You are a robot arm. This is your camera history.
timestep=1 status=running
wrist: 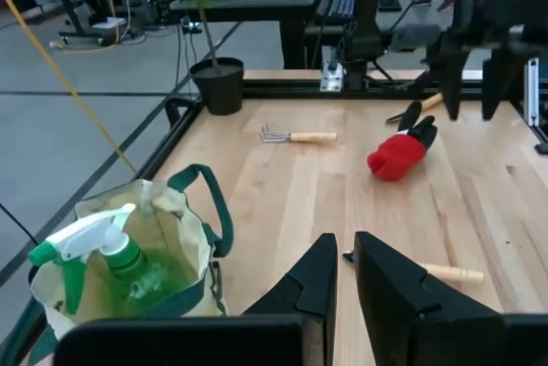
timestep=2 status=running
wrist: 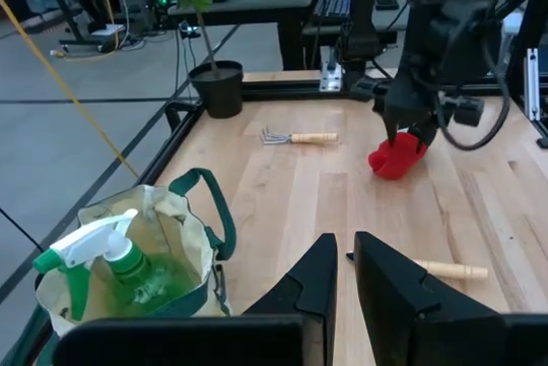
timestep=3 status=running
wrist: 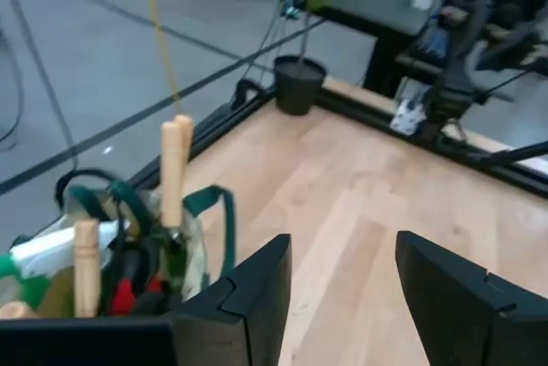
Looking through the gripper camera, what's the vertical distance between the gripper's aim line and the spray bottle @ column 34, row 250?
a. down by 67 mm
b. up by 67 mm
a. down by 67 mm
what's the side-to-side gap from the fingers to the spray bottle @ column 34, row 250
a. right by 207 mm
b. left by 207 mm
b. left by 207 mm
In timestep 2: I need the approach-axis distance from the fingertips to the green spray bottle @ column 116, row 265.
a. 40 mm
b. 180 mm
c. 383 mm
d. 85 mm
b. 180 mm
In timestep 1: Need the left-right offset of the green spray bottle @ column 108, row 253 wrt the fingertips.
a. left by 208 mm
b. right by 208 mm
a. left by 208 mm
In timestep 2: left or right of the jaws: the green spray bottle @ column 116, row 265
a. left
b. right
a. left
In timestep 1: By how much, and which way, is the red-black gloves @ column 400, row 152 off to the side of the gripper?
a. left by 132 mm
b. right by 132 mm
b. right by 132 mm
